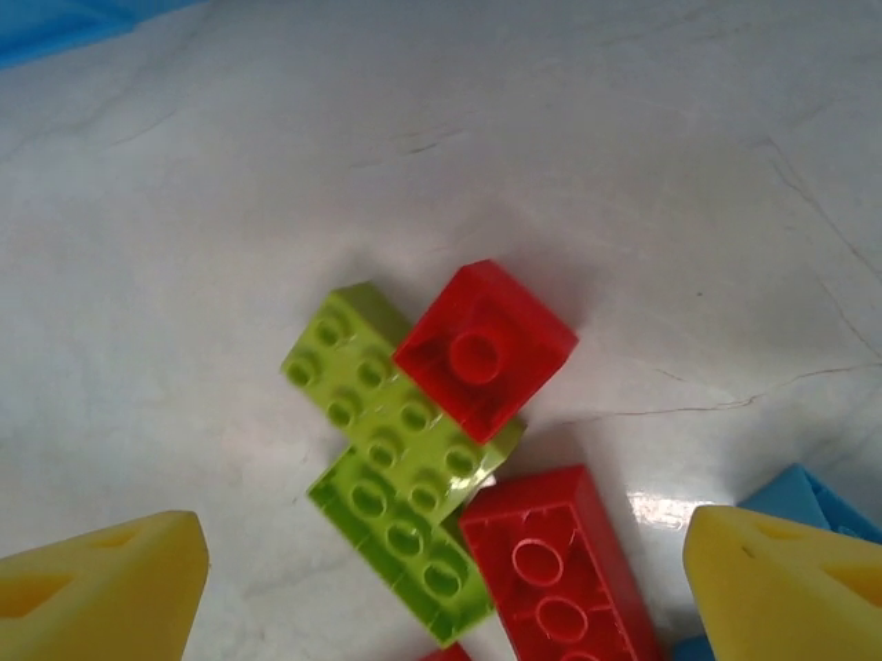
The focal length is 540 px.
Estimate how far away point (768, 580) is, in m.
0.071
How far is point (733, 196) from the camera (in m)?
0.119
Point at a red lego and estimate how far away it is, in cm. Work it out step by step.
Position in the image: (540, 536)
Endpoints: (496, 606), (622, 553)
Apparent span = √((622 − 496)² + (606 − 553)²) = 137 px
Real span ≈ 3.6 cm
Distance = focal length × real span / apparent span = 540 × 3.6 / 137 = 14.2 cm
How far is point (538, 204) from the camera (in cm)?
13.7
